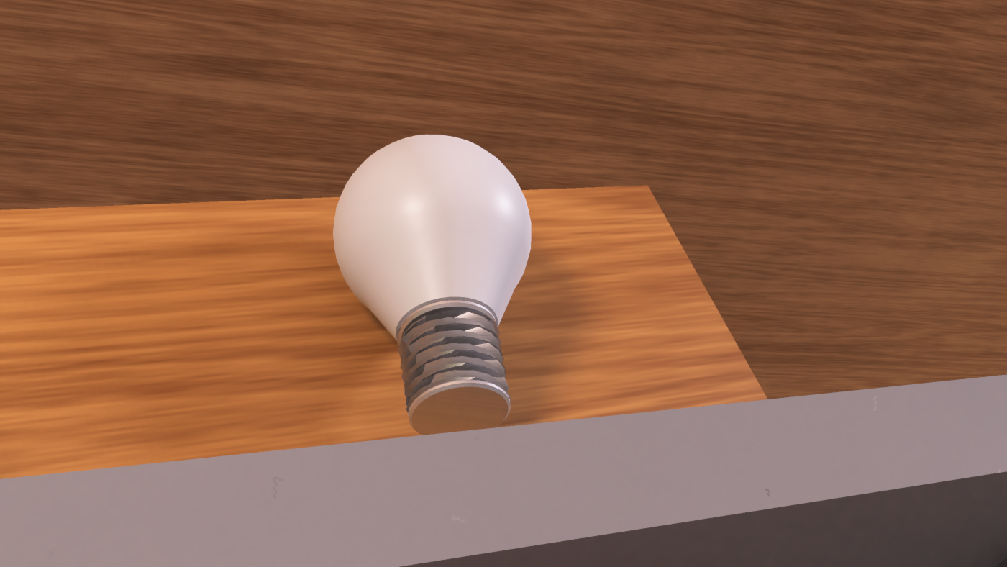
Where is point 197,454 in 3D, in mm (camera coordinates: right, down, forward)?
(-48, 27, 227)

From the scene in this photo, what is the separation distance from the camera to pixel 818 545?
0.18 meters

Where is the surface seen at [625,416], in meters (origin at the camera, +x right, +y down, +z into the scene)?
(0.014, 0.015, 0.164)

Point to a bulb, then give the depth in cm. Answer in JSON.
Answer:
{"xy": [438, 270], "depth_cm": 23.6}

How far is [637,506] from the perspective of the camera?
157 mm

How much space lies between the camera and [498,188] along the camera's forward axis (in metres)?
0.24

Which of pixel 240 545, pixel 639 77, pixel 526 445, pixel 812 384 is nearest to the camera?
pixel 240 545

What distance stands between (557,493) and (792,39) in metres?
0.56

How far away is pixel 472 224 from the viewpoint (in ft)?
0.78

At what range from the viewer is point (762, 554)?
0.582 ft

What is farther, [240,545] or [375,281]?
[375,281]

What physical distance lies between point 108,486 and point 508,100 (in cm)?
54.5

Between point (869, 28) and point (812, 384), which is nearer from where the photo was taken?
point (869, 28)

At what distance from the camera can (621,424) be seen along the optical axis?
0.16m

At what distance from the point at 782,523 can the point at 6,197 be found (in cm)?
52.5

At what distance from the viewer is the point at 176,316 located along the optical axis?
0.24 meters

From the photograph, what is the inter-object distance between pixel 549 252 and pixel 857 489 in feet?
0.41

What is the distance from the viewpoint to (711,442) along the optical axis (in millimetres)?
167
